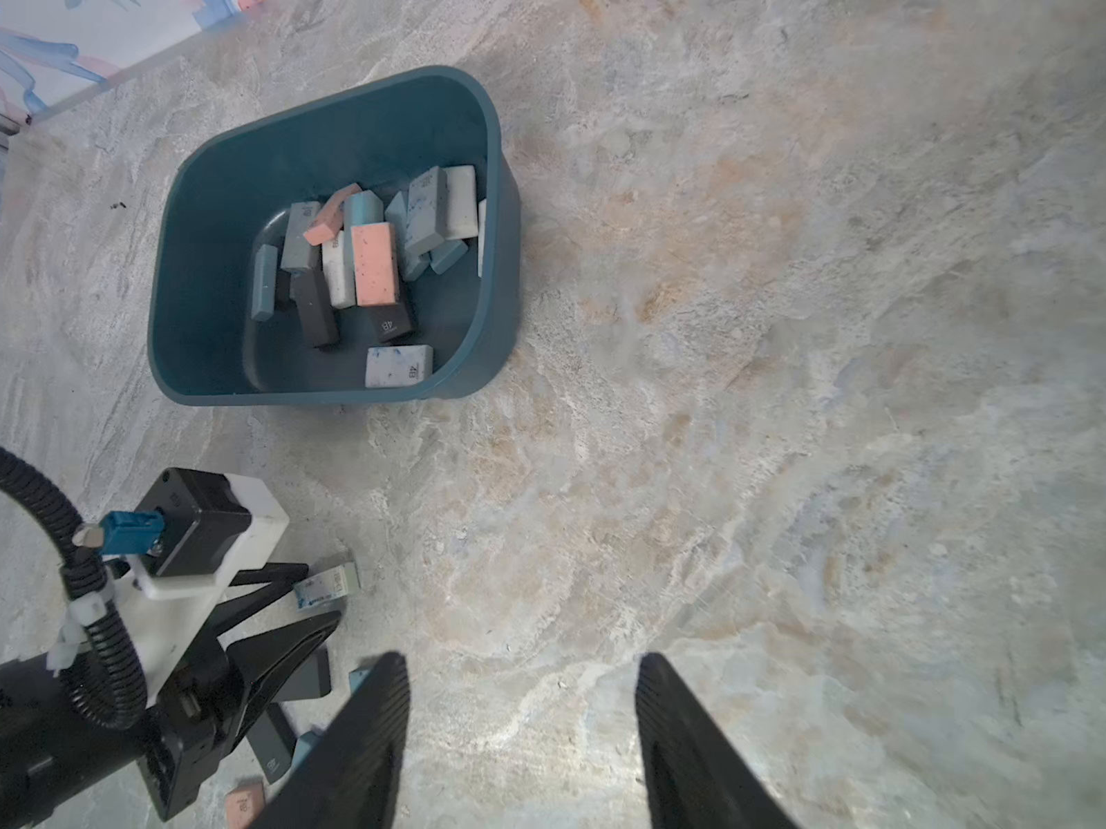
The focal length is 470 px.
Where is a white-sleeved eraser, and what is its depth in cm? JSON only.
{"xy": [397, 364], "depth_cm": 29.0}
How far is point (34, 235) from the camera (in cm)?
49.9
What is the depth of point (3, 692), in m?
0.18
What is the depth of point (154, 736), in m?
0.21
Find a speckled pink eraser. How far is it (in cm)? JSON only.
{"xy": [327, 222], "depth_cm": 29.8}
